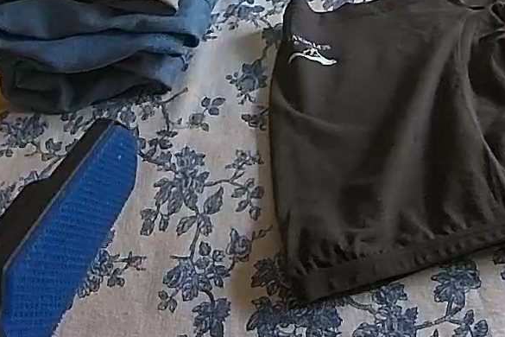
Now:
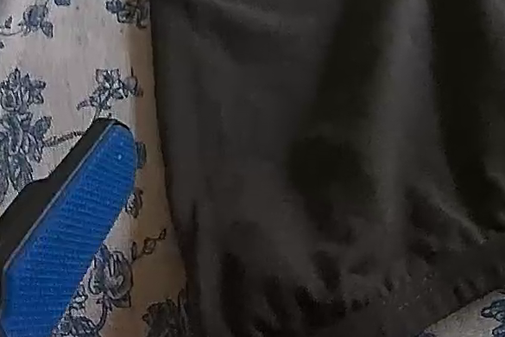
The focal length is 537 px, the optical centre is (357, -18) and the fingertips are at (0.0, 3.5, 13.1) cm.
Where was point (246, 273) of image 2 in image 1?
[311, 236]
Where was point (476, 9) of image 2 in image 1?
[453, 125]
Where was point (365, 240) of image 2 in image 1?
[372, 228]
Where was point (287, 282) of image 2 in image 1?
[331, 241]
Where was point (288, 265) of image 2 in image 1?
[332, 234]
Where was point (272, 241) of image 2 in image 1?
[326, 224]
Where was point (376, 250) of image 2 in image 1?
[377, 234]
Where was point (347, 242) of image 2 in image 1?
[362, 228]
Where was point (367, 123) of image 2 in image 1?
[383, 177]
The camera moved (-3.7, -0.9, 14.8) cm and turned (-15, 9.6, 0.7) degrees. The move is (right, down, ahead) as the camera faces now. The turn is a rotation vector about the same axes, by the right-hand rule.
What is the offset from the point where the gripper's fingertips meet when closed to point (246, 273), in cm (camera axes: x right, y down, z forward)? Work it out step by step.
In image 1: (311, 236)
Lens distortion: significant, but it mostly cancels in the depth
With the camera's turn undone = (311, 236) rotated by (15, -9.6, -0.7) degrees = (228, 85)
Parallax in y = 85 - 273 = -188 px
Pixels from centre = 85 - (-18) = 103 px
Depth = (focal length · move down - pixels from centre · move ahead) / parallax = (537 · (-0.9) - 103 · 14.8) / (-188) = (-483.3 - 1524.4) / (-188) = -2007.7 / (-188) = 10.7 cm
Right of the camera ≈ -2.5 cm
Down from the camera ≈ 6.6 cm
From the fingertips = (right, down, depth) - fingertips = (-2.5, 6.6, 10.7) - (0.0, 3.5, 13.1) = (-2.5, 3.1, -2.4) cm
Is that point where the fingertips would close? no
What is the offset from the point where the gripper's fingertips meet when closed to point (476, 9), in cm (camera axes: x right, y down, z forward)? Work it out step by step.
In image 1: (453, 125)
Lens distortion: small
With the camera's turn undone = (453, 125) rotated by (15, -9.6, -0.7) degrees = (361, -21)
Parallax in x = 361 - 476 = -115 px
Pixels from centre = 361 - 357 = 4 px
Depth = (focal length · move right - pixels from centre · move ahead) / parallax = (537 · (-3.7) - 4 · 14.8) / (-115) = (-1986.9 - 59.2) / (-115) = -2046.1 / (-115) = 17.8 cm
Right of the camera = (x - centre x) · depth / focal length = (476 - 357) · 17.8 / 537 = 3.9 cm
Down from the camera = (y - centre y) · depth / focal length = (9 - (-18)) · 17.8 / 537 = 0.9 cm
From the fingertips = (right, down, depth) - fingertips = (3.9, 0.9, 17.8) - (0.0, 3.5, 13.1) = (3.9, -2.6, 4.7) cm
Is that point where the fingertips would close? no
